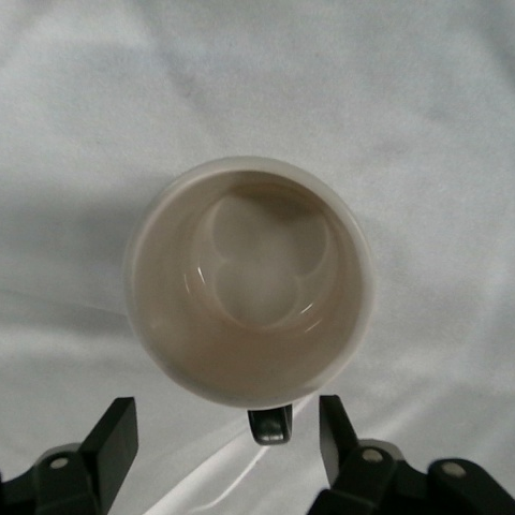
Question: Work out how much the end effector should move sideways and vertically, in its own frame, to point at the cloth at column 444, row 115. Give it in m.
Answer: 0.110m to the right and 0.128m up

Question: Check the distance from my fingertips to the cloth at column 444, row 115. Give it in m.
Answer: Roughly 0.181m

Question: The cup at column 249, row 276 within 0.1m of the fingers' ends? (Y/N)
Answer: Y

